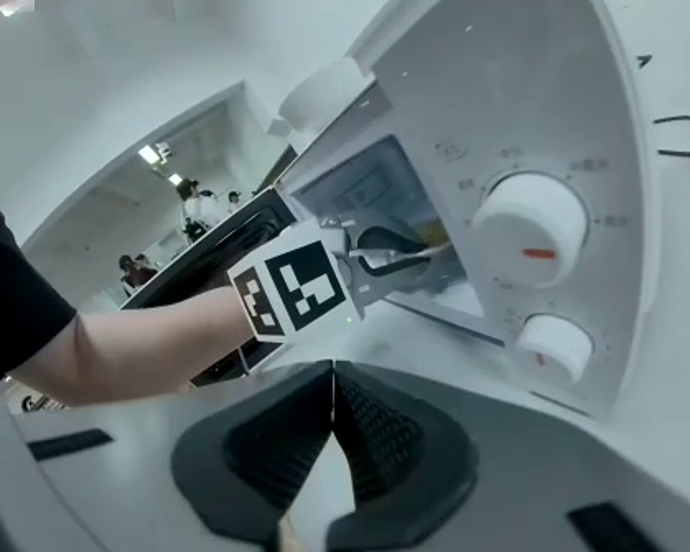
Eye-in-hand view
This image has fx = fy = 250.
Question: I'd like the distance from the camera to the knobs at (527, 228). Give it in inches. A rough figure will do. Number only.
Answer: 3

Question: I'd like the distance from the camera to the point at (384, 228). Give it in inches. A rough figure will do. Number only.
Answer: 10

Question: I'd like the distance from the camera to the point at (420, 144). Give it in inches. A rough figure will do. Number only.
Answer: 4

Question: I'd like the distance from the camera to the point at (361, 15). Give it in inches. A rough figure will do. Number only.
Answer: 35

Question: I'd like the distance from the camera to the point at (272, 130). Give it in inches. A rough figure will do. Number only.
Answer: 90

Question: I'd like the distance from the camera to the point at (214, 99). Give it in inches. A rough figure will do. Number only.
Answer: 74

